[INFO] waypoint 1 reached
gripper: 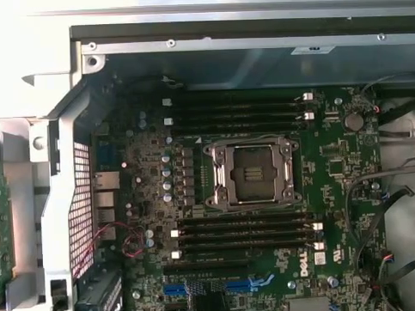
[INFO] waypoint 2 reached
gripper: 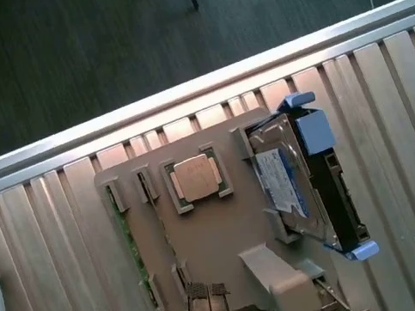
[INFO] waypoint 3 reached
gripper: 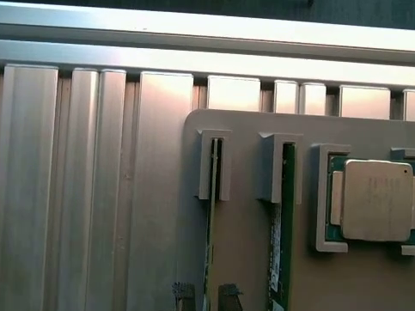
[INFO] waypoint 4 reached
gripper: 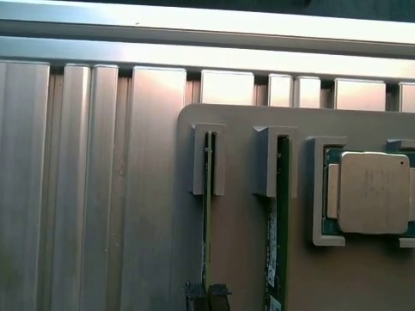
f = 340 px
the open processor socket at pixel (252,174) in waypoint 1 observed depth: 363 millimetres
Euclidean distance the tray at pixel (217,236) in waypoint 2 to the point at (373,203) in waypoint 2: 185 millimetres
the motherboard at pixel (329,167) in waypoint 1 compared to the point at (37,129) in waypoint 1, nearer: the point at (37,129) in waypoint 1
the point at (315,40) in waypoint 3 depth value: 209 millimetres
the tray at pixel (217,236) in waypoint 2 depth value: 369 millimetres
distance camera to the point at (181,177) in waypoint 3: 195 millimetres
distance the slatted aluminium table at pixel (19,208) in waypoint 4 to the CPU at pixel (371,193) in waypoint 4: 193 millimetres
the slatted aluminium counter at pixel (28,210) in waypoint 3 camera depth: 189 millimetres
